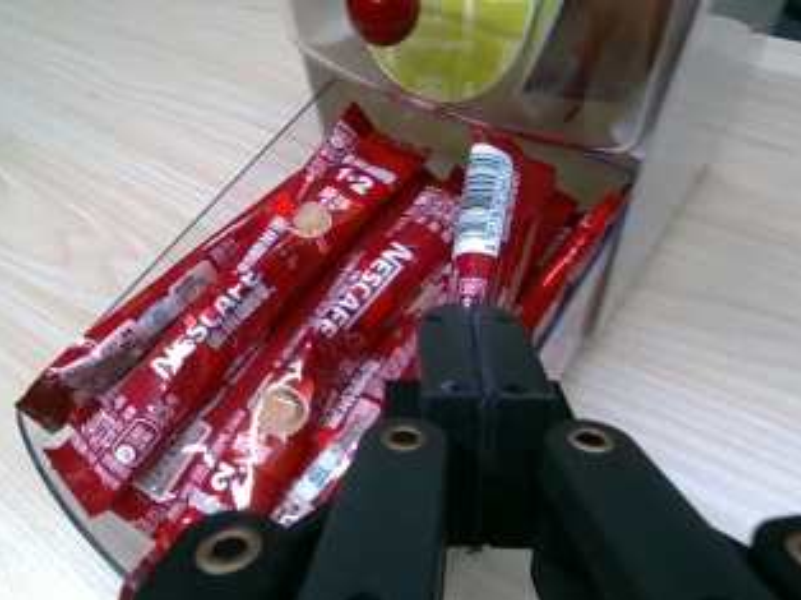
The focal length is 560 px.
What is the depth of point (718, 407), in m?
0.207
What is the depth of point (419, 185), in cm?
19.8
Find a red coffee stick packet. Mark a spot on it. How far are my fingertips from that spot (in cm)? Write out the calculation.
Where the fingertips would meet: pixel (453, 338), depth: about 11.2 cm
Red coffee stick packet: pixel (202, 351), depth: about 15.6 cm
Ahead = object depth - fingertip depth = 15.6 - 11.2 = 4.4 cm
Right of the fingertips: about -6.7 cm
Down from the fingertips: about 0.6 cm
Total distance = sqrt(ahead^2 + right^2 + down^2) = sqrt(4.4^2 + (-6.7)^2 + 0.6^2) = 8.0 cm
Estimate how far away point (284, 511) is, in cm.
14.0
